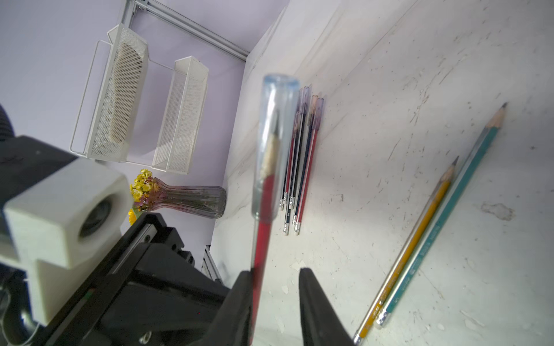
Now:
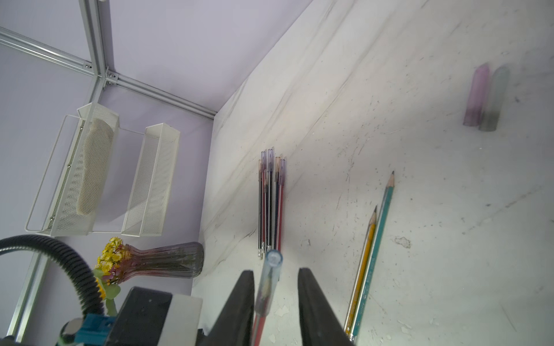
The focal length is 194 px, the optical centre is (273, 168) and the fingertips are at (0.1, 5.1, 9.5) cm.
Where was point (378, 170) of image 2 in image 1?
[473, 105]
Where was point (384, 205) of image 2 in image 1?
[474, 155]
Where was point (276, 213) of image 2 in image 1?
[305, 162]
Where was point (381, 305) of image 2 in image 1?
[436, 286]
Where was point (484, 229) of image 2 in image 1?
out of view
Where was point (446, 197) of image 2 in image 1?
out of view
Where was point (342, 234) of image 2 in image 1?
[391, 192]
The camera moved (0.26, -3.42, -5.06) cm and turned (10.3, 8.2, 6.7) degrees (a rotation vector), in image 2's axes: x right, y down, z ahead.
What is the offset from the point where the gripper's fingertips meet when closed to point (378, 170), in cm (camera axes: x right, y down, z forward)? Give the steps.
Same point in image 1: (473, 105)
Lens distortion: small, but non-square pixels can throw off triangulation
Depth by eye ≈ 22.5 cm
Right of the camera = (x - centre x) · depth / focal length = (378 - 273) · 22.5 / 194 = 12.2 cm
Down from the camera = (y - centre y) · depth / focal length = (170 - 168) · 22.5 / 194 = 0.2 cm
From the fingertips = (right, down, depth) - fingertips = (12.2, 0.2, 22.5) - (0.1, 5.1, 9.5) = (12.1, -4.9, 13.0) cm
Between the fingers? no
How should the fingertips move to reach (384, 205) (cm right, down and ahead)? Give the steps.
Same point in image 1: (474, 155)
Lens distortion: small
Corrected for the turn = (474, 155) rotated by (-10.3, -8.2, -6.7) degrees = (422, 170)
Disparity in x = 422 - 384 = 38 px
Pixels from centre = 422 - 273 = 149 px
Depth = (focal length · move right - pixels from centre · move ahead) / disparity = (194 · 0.26 - 149 · (-5.06)) / 38 = (50.44 - (-753.94)) / 38 = 804.38 / 38 = 21.2 cm
Right of the camera ≈ 12.1 cm
Down from the camera ≈ 3.7 cm
From the fingertips = (right, down, depth) - fingertips = (12.1, 3.7, 21.2) - (0.1, 5.1, 9.5) = (12.0, -1.4, 11.7) cm
Between the fingers? no
